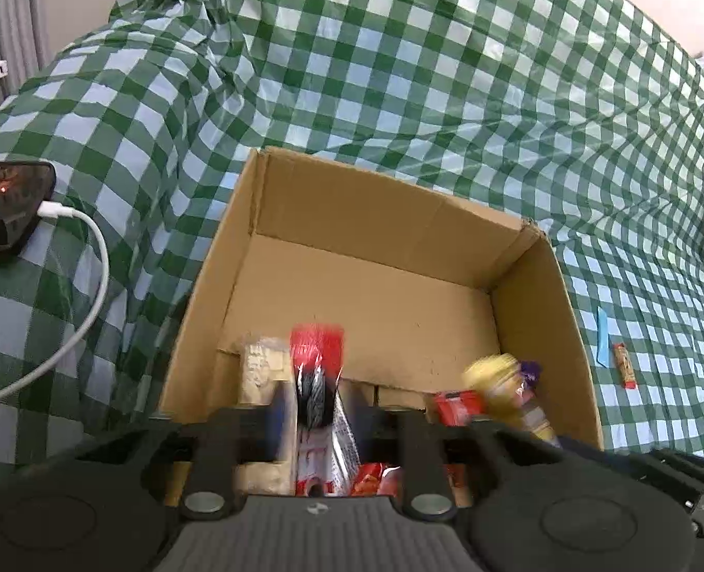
[request] Figure out whether the spot at pixel (183, 409) or the spot at pixel (473, 130) is nearer the camera.
[reply] the spot at pixel (183, 409)
[request] The spot at pixel (398, 385) is how far from the camera?
[reply] 32 cm
[request] From the camera, how far is the spot at pixel (451, 222)?
[reply] 35 cm
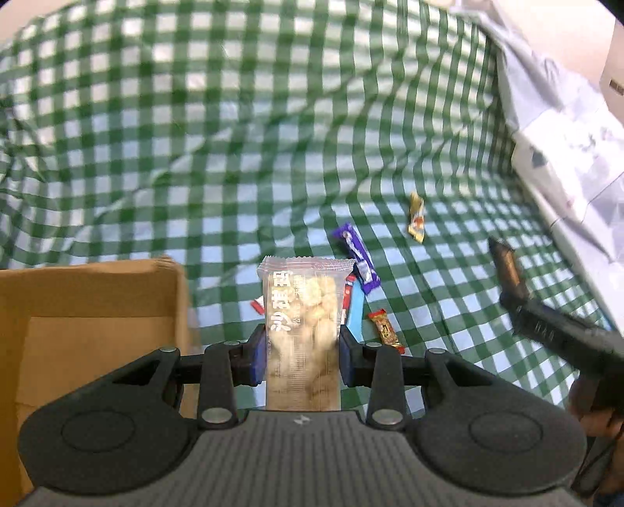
[request] Figure out whether the spot at pixel (114, 313) or the spot at pixel (400, 329) is nearer the camera.
[reply] the spot at pixel (114, 313)
[request] The spot at pixel (215, 215) is how far from the camera?
[reply] 47 cm
[request] From the camera, how far is the spot at pixel (194, 478)?
[reply] 4 cm
